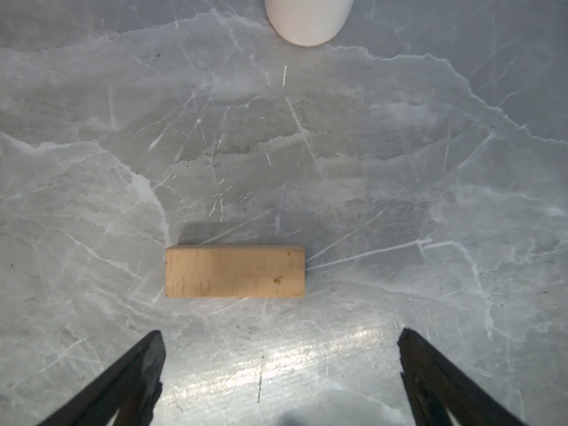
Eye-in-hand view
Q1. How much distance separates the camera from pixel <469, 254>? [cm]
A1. About 14.8 centimetres

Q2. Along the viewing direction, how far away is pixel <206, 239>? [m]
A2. About 0.143 metres

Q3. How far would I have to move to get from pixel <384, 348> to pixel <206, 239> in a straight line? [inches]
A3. About 4.9 inches

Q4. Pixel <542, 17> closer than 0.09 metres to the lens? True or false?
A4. False

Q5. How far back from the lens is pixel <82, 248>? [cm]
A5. About 14.1 centimetres

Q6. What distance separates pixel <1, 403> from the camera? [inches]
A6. About 5.5 inches

